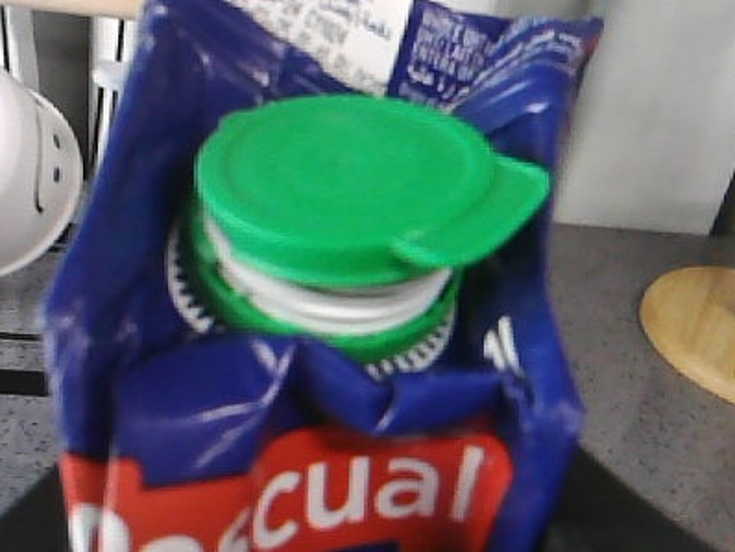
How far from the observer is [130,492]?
0.07 metres

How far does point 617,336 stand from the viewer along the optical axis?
51.8 centimetres

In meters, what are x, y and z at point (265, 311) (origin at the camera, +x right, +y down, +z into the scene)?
(-0.009, 0.003, 0.076)

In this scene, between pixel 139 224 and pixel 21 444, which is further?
pixel 21 444

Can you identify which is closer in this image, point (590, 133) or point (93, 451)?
point (93, 451)

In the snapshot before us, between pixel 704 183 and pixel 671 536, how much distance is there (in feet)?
1.86

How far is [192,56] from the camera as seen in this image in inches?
3.47

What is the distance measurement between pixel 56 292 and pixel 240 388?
0.053ft

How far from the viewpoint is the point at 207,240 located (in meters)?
0.08

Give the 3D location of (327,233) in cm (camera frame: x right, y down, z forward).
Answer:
(-0.3, -0.3, 7.1)

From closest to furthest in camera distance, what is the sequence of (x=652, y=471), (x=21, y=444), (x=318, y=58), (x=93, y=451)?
1. (x=93, y=451)
2. (x=318, y=58)
3. (x=21, y=444)
4. (x=652, y=471)

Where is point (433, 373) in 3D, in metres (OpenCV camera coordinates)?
(0.006, 0.008, 0.078)

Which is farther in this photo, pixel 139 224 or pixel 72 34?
pixel 72 34

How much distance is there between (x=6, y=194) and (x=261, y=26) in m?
0.27

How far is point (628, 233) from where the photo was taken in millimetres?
614

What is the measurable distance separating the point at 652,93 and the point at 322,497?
1.816 ft

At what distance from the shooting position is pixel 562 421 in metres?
0.08

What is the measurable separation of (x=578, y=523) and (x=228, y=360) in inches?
1.36

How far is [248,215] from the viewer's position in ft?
0.24

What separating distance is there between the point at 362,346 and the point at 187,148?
0.087 feet

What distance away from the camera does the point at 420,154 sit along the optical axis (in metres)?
0.08

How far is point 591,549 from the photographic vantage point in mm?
78

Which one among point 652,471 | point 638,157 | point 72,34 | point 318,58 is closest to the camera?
point 318,58
